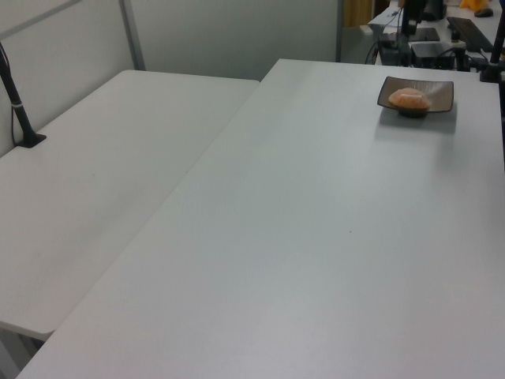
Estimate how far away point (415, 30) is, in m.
1.16
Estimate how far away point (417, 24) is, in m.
1.15
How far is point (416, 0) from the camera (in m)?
1.11
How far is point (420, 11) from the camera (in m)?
1.11
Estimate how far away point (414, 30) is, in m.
1.16
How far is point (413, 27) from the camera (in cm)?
115.3
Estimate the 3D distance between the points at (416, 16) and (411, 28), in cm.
3.9
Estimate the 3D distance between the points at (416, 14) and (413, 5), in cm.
2.2
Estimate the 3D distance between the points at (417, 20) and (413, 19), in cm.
1.2
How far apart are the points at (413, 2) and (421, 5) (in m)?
0.02
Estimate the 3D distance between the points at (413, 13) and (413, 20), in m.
0.02
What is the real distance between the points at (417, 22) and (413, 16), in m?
0.03
